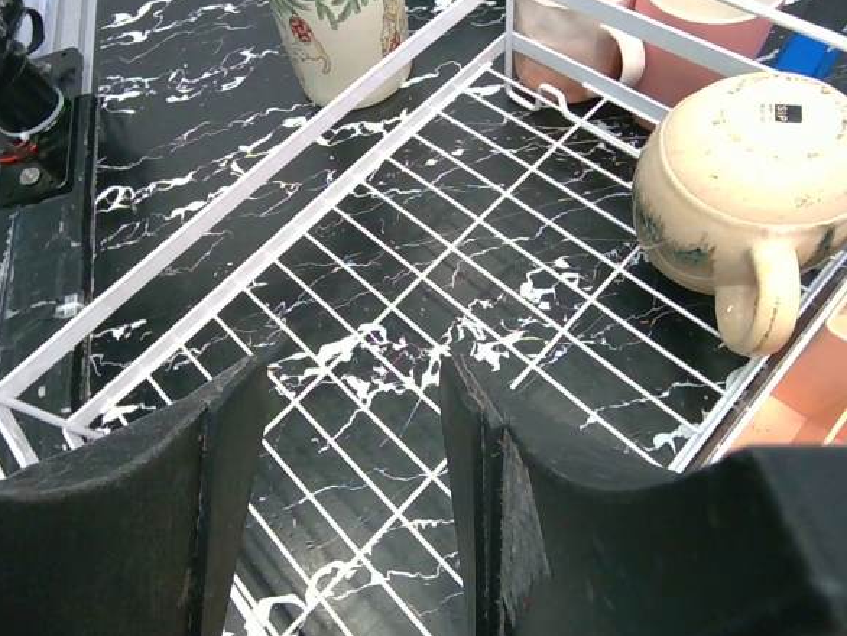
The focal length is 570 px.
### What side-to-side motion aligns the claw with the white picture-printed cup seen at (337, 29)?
Left by 2.1 cm

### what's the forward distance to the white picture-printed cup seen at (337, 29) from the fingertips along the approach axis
33.7 cm

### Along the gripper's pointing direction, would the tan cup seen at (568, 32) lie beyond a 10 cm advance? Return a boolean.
True

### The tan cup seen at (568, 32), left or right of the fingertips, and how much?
Right by 13.7 cm

